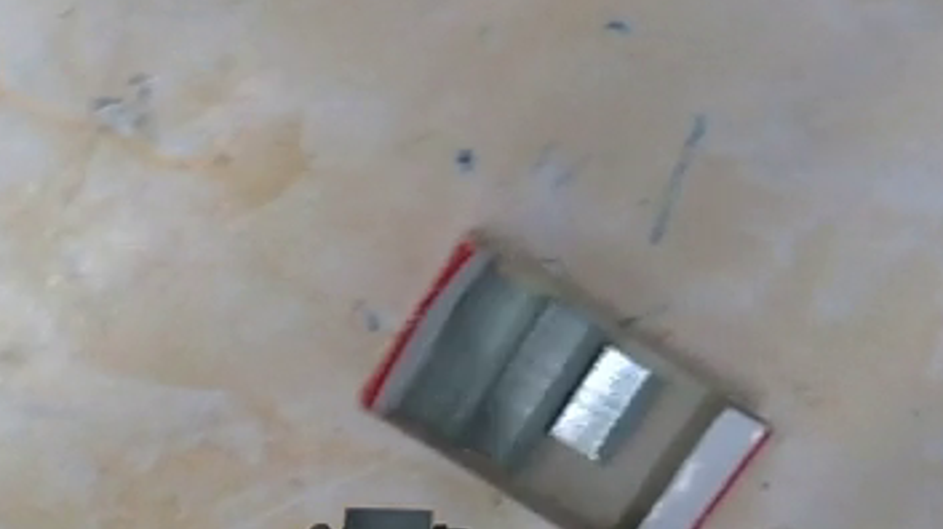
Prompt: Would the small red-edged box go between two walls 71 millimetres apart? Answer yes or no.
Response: Yes

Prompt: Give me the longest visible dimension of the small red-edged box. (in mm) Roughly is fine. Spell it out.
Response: Seventy millimetres

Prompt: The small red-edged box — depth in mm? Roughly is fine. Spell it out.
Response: Two hundred millimetres

